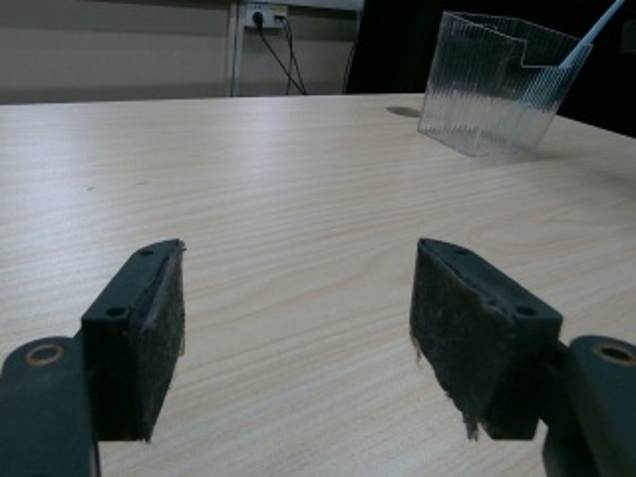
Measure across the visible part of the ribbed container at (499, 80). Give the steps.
Real span: about 12.2 cm
Edge pixels: (431, 73), (561, 103)
Apparent span = sqrt((561 - 431)^2 + (103 - 73)^2) = 133 px
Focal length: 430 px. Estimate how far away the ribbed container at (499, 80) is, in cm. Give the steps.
Depth = focal length * real span / apparent span = 430 * 12.2 / 133 = 39.4 cm
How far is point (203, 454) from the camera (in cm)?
13.5
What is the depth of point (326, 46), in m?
1.780
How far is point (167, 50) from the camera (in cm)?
150.6
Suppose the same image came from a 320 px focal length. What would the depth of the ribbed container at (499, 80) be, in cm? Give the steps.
Depth = focal length * real span / apparent span = 320 * 12.2 / 133 = 29.4 cm
